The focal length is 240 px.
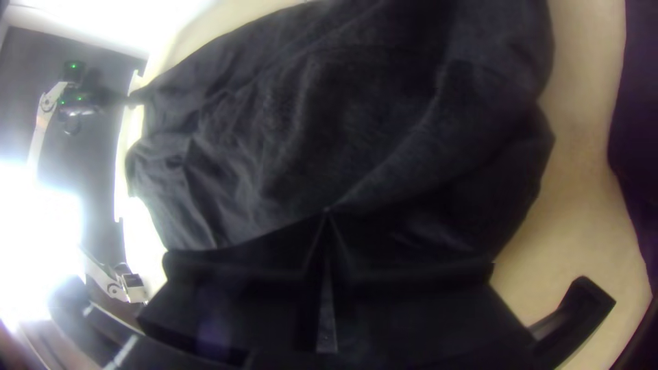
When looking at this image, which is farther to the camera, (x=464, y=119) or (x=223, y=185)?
(x=223, y=185)

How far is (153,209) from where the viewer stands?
0.32 m

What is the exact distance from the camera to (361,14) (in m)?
0.10

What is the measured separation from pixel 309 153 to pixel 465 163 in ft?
0.24

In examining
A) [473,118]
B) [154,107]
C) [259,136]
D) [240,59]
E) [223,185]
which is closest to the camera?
[473,118]

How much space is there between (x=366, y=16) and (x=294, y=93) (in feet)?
0.18

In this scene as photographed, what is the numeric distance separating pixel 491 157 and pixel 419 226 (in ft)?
0.14

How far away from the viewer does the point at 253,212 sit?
0.14m

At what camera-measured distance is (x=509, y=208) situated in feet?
0.26

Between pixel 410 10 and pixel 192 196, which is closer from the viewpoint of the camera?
pixel 410 10

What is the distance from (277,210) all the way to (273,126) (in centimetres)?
4.9

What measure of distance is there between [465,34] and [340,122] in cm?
8.0

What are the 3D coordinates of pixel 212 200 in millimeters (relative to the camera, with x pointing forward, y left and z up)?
(171, 95, -35)

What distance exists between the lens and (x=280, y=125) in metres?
0.13

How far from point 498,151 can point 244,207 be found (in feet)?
0.50

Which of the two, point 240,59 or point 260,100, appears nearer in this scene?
point 260,100

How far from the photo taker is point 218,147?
0.16m

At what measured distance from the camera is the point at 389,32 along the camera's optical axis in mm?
98

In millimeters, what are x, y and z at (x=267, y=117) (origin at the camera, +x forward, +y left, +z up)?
(131, 36, 23)

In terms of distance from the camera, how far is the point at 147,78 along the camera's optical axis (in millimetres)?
490

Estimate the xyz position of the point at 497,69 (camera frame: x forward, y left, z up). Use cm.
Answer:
(8.3, -7.8, 4.1)

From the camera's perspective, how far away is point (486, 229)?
8.3cm

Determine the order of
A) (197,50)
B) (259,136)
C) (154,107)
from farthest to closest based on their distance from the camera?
(154,107) > (197,50) > (259,136)
